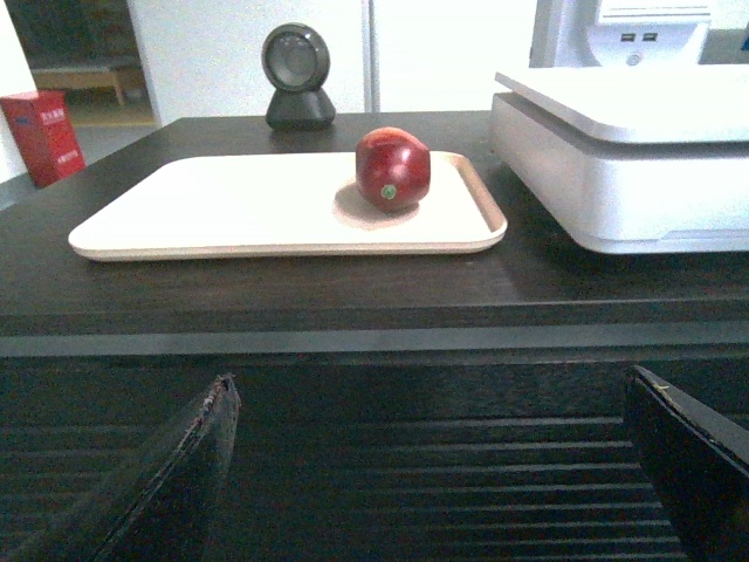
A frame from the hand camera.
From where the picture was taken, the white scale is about 25.8cm away.
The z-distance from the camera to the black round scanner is 65.8cm.
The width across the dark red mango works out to 5.7cm.
